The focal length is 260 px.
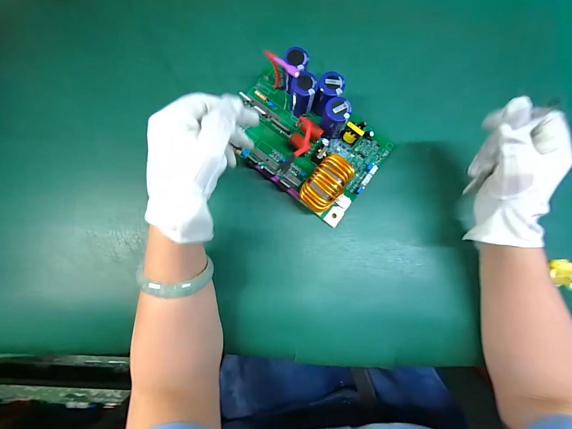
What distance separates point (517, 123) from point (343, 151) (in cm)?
16.9

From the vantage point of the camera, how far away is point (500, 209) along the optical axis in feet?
0.853

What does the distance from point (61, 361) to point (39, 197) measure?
326 millimetres

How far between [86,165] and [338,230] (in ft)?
1.423

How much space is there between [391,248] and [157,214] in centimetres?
27.1

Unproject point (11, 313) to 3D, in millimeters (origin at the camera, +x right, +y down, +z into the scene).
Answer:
(-391, 141, 376)

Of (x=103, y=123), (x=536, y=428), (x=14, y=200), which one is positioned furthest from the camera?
(x=103, y=123)

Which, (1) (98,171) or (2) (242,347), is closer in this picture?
(2) (242,347)

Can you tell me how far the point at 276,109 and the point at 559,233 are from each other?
59.9 centimetres

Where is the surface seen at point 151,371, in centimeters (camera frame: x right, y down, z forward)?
(-12.9, 15.2, 25.5)

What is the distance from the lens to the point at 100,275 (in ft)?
1.592

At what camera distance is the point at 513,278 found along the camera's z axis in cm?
28.2

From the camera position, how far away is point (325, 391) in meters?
0.407

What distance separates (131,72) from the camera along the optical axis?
369 millimetres

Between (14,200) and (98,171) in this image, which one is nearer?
(14,200)

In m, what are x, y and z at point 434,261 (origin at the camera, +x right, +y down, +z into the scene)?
(0.185, 0.059, 0.329)

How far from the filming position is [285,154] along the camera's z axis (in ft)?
1.115

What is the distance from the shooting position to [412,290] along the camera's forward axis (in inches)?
13.00

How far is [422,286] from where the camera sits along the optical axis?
1.080ft

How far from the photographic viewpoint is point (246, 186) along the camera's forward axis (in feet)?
1.114

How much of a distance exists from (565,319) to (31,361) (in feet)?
2.611

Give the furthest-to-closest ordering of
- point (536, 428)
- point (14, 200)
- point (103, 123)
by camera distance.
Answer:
point (103, 123) > point (14, 200) > point (536, 428)

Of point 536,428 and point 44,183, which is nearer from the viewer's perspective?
point 536,428
